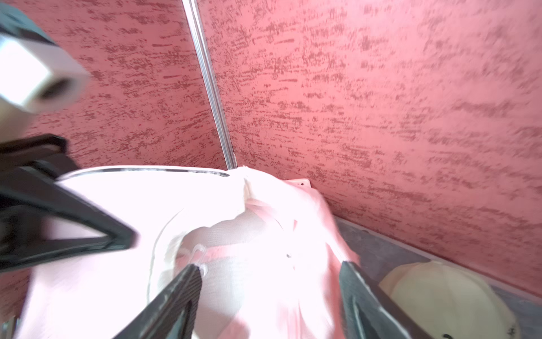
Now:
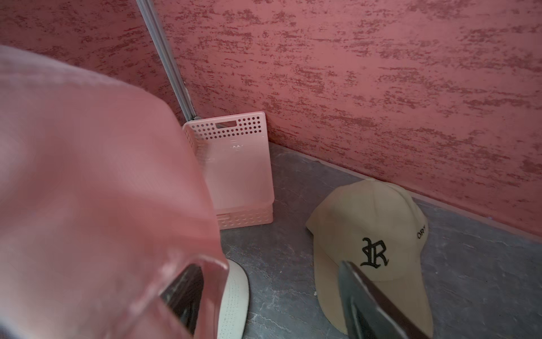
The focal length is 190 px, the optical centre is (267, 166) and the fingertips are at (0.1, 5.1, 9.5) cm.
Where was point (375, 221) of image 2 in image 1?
[455, 316]
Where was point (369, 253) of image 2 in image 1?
out of view
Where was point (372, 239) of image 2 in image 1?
[454, 336]
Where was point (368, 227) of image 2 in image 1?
[447, 323]
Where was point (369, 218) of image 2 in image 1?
[447, 313]
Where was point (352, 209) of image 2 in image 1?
[424, 299]
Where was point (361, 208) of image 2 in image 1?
[433, 296]
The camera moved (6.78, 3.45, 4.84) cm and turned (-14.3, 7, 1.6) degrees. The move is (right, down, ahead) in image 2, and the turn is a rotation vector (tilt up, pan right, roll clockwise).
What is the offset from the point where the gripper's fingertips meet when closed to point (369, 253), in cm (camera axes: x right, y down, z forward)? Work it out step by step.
In image 1: out of view, so can't triangulate
Depth ≈ 29.3 cm
Right of the camera ≈ 15.8 cm
Down from the camera ≈ 12.6 cm
From the fingertips = (right, down, depth) − fingertips = (15.8, 12.6, 29.3) − (0.1, 5.1, 9.5) = (15.7, 7.5, 19.8) cm
Is that point where the fingertips would close? no
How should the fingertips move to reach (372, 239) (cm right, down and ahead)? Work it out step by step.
In image 1: (454, 336)
Lens distortion: small, but non-square pixels can throw off triangulation
Depth ≈ 29.4 cm
Right of the camera ≈ 16.2 cm
Down from the camera ≈ 10.7 cm
From the fingertips = (right, down, depth) − fingertips = (16.2, 10.7, 29.4) − (0.1, 5.1, 9.5) = (16.1, 5.6, 19.9) cm
Is that point where the fingertips would close? no
